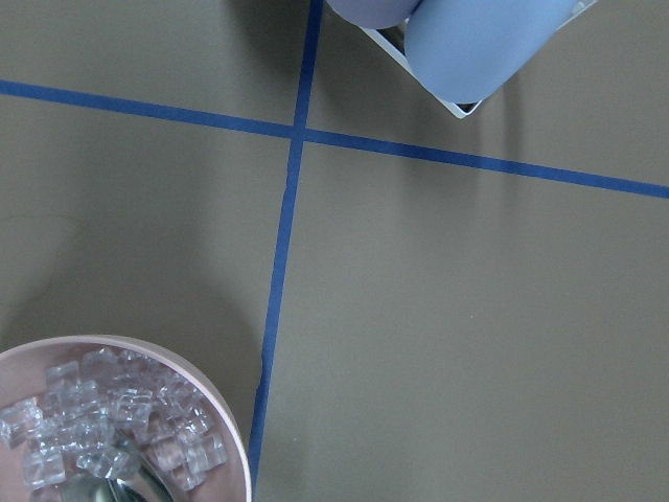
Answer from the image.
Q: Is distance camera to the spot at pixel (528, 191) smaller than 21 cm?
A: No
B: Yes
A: A
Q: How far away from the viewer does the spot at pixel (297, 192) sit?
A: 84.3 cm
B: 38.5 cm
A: B
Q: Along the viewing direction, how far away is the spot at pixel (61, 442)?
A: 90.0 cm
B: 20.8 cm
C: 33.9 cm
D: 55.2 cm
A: C
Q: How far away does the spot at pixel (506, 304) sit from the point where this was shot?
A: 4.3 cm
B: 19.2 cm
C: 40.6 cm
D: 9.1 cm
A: C
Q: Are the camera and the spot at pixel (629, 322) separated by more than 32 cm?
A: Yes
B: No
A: A
